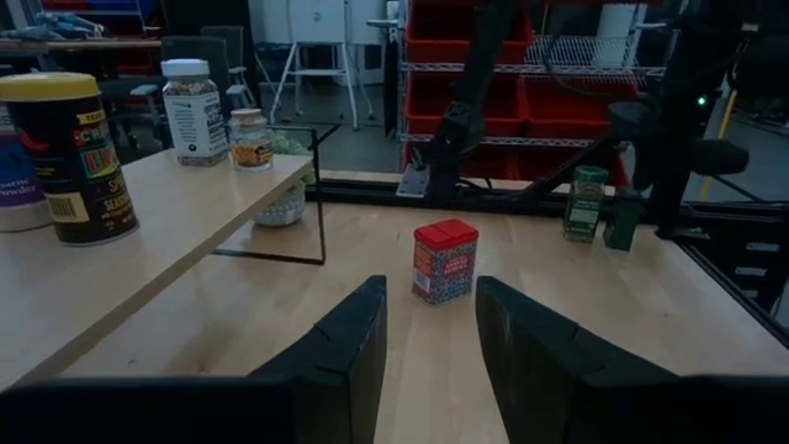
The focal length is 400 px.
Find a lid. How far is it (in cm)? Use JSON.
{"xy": [179, 67], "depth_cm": 40.0}
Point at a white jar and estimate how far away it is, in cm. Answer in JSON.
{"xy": [192, 104], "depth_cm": 40.7}
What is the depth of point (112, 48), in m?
3.26
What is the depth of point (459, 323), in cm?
42.9
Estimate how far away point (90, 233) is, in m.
0.27
